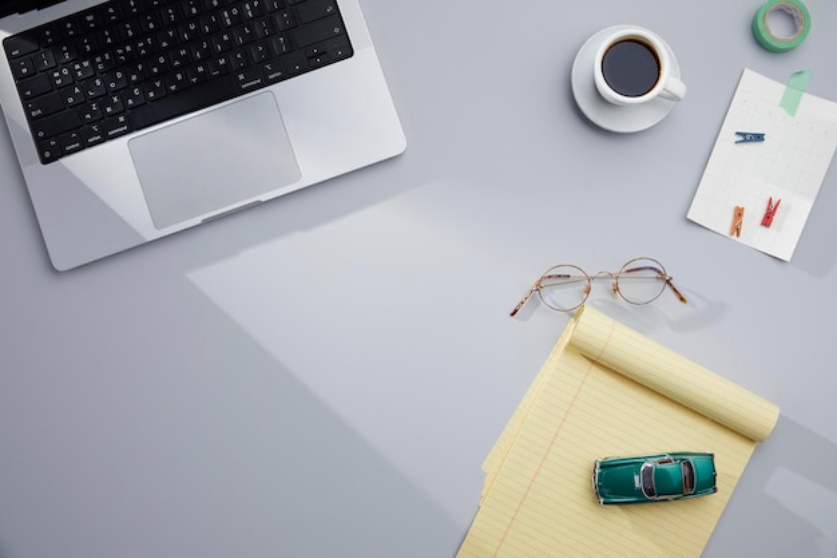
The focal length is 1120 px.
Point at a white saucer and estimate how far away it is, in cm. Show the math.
Position in the image: (603, 106)
Endpoints: (575, 60), (653, 125)
Size in the image = sqrt((653 - 575)^2 + (125 - 60)^2) = 102 px
True size ≈ 8.5 cm
Distance = focal length * true size / size in the image = 1120 * 8.5 / 102 = 93.3 cm
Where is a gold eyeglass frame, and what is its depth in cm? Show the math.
Position in the image: (602, 276)
Endpoints: (520, 299), (671, 277)
Size in the image = sqrt((671 - 520)^2 + (299 - 277)^2) = 153 px
True size ≈ 13.1 cm
Distance = focal length * true size / size in the image = 1120 * 13.1 / 153 = 95.9 cm
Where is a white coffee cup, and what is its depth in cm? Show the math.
Position in the image: (635, 68)
Endpoints: (598, 50), (685, 93)
Size in the image = sqrt((685 - 598)^2 + (93 - 50)^2) = 97 px
True size ≈ 8.0 cm
Distance = focal length * true size / size in the image = 1120 * 8.0 / 97 = 92.4 cm
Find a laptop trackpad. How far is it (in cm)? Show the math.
Position in the image: (214, 161)
Endpoints: (142, 186), (286, 134)
Size in the image = sqrt((286 - 142)^2 + (186 - 134)^2) = 153 px
True size ≈ 13.0 cm
Distance = focal length * true size / size in the image = 1120 * 13.0 / 153 = 95.2 cm
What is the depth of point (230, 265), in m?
0.968
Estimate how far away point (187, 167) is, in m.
0.951
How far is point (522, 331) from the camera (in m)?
0.965
